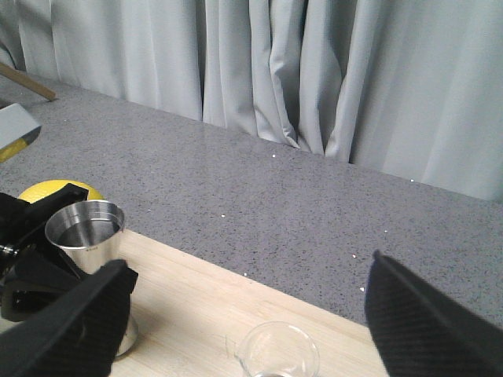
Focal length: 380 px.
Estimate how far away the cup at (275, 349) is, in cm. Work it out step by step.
Real size: about 6.2 cm
Edge pixels: (238, 349), (317, 349)
Apparent size = 317 - 238 = 79 px
Distance = focal length * real size / apparent size = 380 * 6.2 / 79 = 29.8 cm
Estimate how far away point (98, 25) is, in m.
0.74
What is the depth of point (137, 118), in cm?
72.5
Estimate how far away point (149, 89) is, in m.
0.77
